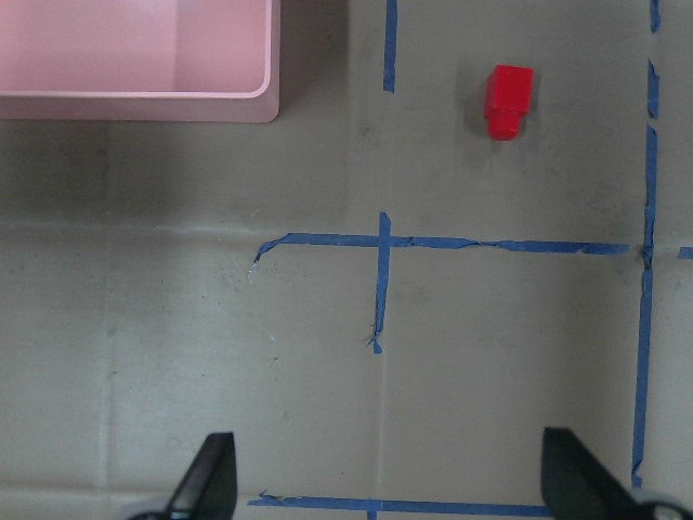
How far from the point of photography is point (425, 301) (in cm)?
45.6

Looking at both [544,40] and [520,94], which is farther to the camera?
[544,40]

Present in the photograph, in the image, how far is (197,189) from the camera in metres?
0.46

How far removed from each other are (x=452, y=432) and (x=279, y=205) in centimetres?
25.9

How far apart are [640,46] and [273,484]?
0.52m

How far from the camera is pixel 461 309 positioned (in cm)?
45.6

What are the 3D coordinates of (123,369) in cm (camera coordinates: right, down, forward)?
(-20.6, 10.1, 46.1)

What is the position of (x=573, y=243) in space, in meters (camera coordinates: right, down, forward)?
(0.202, -0.015, 0.454)

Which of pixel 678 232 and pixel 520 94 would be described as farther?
pixel 678 232

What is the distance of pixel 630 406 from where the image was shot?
456 millimetres

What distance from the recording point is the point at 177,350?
1.508 feet

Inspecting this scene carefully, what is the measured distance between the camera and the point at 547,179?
45.4 cm

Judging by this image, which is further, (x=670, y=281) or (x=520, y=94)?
(x=670, y=281)

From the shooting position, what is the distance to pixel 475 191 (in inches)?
17.89

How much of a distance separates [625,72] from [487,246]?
20.0 centimetres

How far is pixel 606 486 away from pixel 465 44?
0.42 meters

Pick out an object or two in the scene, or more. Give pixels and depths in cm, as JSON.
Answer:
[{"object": "red block", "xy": [507, 100], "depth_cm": 42.1}]

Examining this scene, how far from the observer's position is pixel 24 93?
348mm
